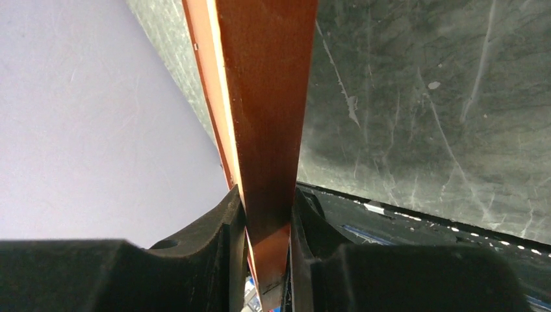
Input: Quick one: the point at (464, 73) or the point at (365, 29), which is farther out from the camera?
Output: the point at (365, 29)
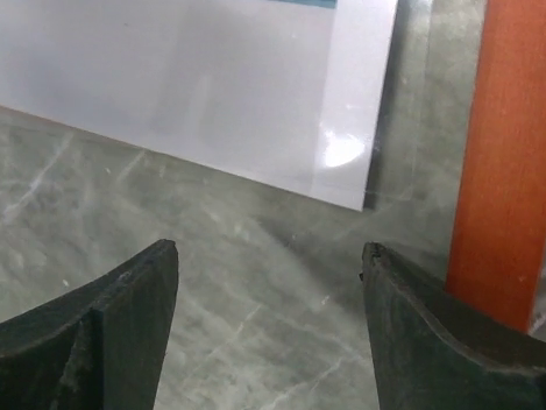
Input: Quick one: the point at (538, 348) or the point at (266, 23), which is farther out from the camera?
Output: the point at (266, 23)
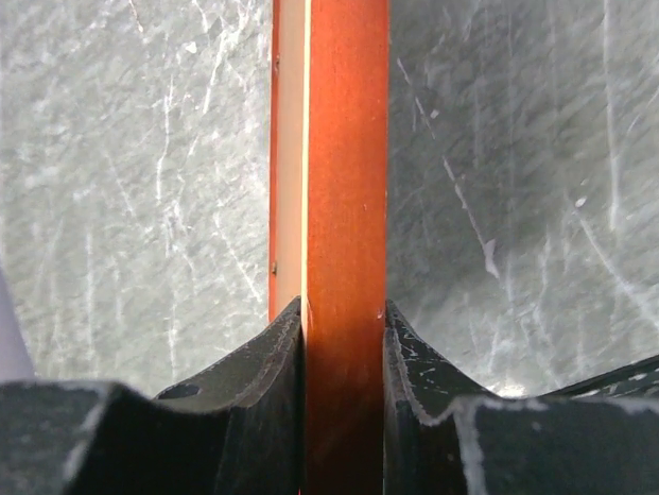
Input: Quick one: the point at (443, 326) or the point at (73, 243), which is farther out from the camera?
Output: the point at (73, 243)
